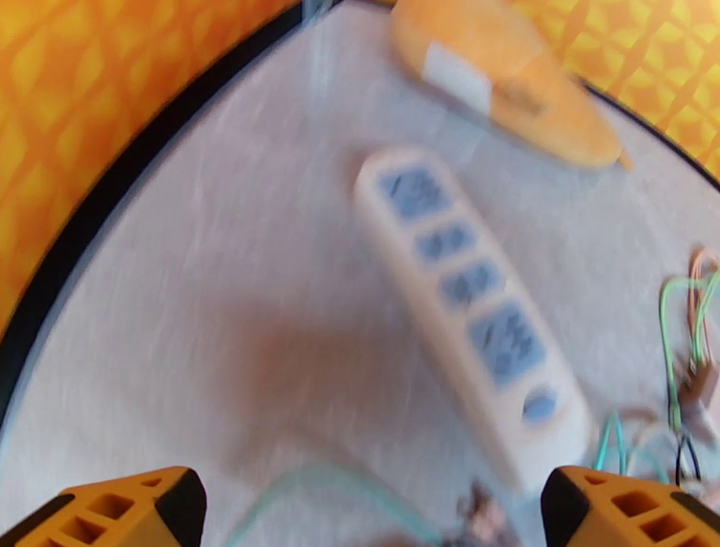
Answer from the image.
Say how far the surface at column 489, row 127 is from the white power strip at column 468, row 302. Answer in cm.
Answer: Around 16.5 centimetres.
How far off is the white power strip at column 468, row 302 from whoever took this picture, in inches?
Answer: Roughly 7.1 inches from the viewpoint.
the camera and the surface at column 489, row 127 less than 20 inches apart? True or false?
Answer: true
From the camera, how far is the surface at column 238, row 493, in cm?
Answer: Approximately 15.7 centimetres.
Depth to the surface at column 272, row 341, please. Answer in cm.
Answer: It's about 19.1 centimetres away.
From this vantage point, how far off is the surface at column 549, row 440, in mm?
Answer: The surface at column 549, row 440 sits about 155 millimetres away.
